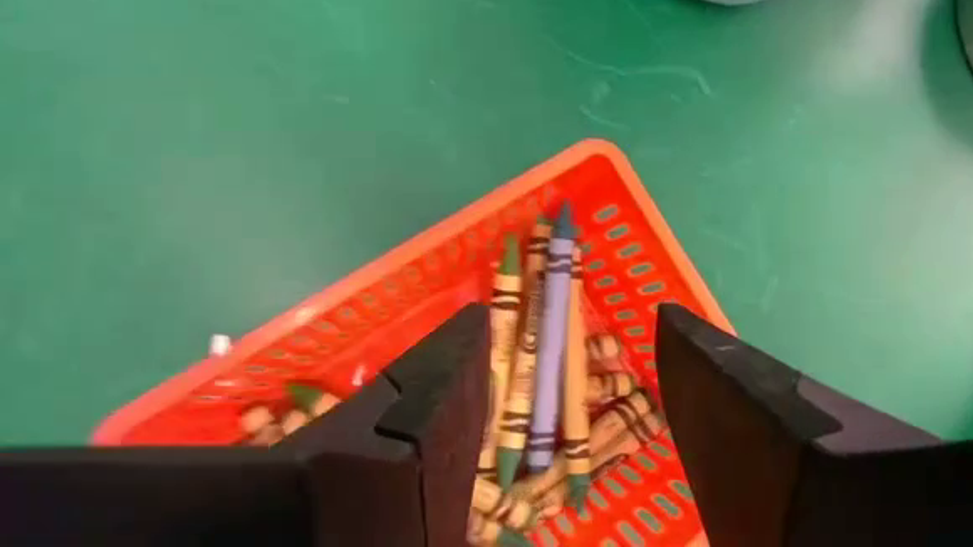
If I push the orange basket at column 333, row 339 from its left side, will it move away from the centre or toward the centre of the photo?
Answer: toward the centre
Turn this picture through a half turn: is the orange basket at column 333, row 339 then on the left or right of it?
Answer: right
